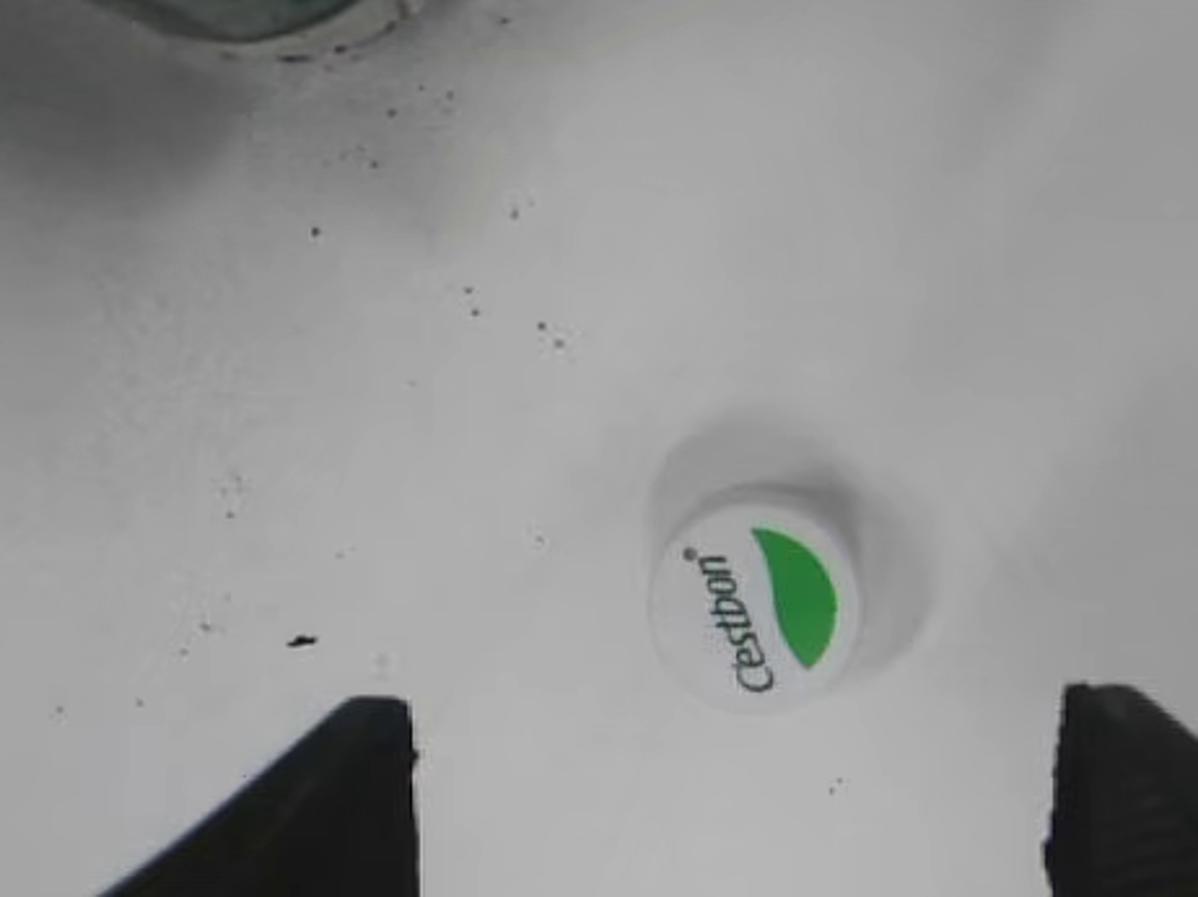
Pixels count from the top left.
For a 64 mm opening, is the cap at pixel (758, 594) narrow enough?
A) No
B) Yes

B

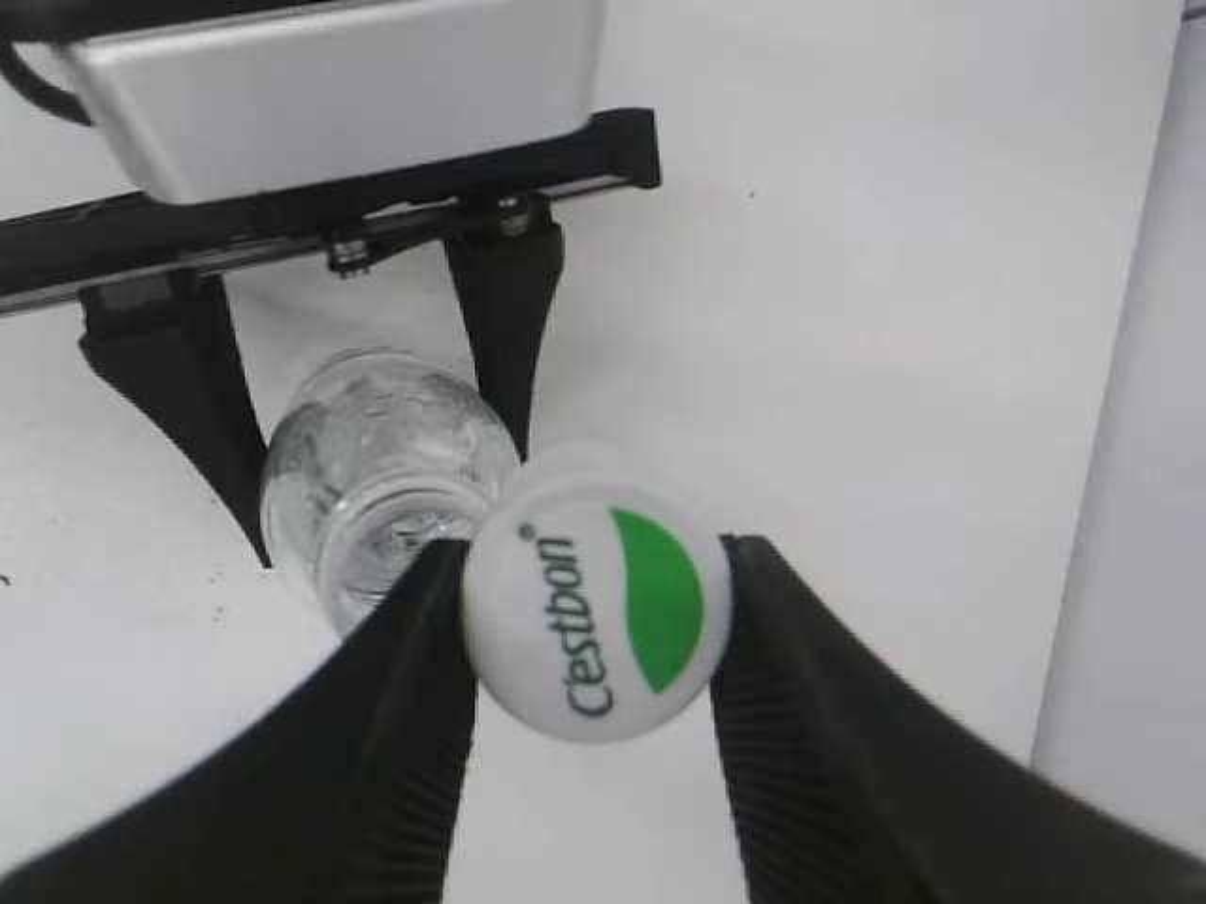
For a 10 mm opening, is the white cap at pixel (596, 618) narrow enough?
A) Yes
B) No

B

